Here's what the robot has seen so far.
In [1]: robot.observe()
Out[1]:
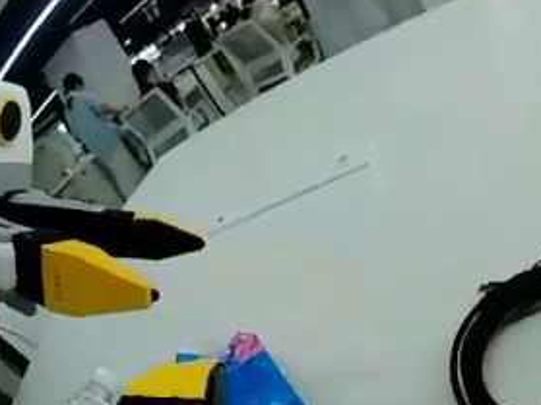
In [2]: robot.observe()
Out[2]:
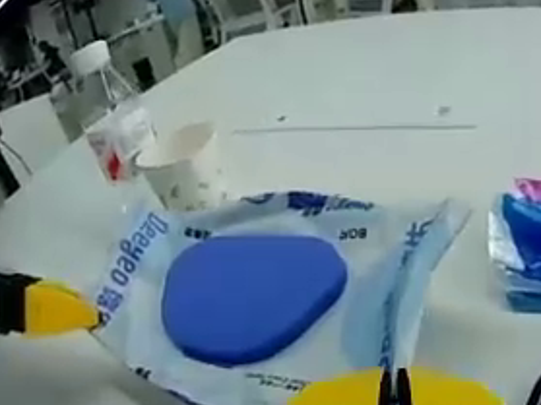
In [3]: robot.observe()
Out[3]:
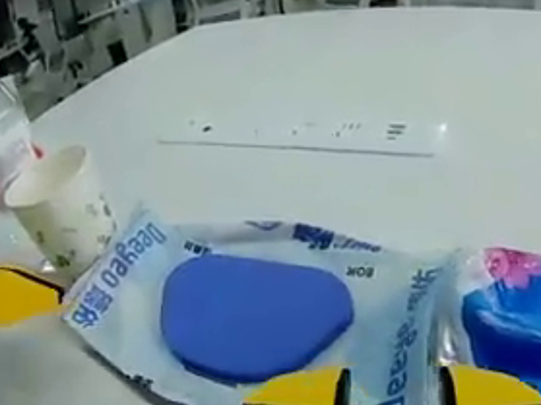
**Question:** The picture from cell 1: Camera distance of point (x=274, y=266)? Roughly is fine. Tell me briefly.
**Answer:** Somewhere near 409 mm.

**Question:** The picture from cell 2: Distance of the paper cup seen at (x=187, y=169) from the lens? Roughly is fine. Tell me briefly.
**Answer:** Somewhere near 291 mm.

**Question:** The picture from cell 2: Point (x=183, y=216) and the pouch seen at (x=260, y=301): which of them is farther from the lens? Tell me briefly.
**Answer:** It would be point (x=183, y=216).

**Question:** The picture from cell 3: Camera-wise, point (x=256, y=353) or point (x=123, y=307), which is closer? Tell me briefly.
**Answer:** I'd say point (x=256, y=353).

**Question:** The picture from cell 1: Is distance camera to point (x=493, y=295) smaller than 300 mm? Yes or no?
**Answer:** yes

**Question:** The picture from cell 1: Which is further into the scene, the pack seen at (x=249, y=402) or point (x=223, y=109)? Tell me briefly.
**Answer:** Looks like point (x=223, y=109).

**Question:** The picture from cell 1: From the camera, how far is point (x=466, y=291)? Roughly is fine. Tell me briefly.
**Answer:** That's 241 mm.

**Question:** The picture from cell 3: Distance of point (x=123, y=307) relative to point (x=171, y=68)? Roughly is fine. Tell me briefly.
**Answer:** The distance is about 571 mm.

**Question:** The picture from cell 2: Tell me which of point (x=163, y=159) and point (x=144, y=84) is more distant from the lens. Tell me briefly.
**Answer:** I think point (x=144, y=84).

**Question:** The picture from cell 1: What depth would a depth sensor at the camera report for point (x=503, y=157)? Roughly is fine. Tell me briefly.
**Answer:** The depth is 314 mm.

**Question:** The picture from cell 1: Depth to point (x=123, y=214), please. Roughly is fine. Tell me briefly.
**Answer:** 239 mm, roughly.

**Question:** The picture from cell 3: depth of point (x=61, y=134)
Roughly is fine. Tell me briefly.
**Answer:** I'd estimate 575 mm.

